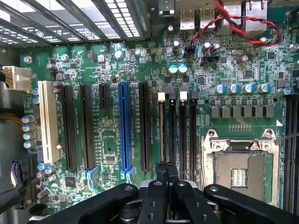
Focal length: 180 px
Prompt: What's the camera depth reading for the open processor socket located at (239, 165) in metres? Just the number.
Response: 0.186

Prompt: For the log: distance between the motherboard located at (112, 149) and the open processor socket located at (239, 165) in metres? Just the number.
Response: 0.133

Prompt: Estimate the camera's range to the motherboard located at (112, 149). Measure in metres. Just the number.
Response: 0.199

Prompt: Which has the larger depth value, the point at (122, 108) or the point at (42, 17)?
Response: point at (122, 108)

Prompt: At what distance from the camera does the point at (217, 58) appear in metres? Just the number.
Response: 0.173

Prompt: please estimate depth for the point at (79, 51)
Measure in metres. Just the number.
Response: 0.193

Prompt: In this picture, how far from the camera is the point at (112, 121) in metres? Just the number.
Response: 0.196

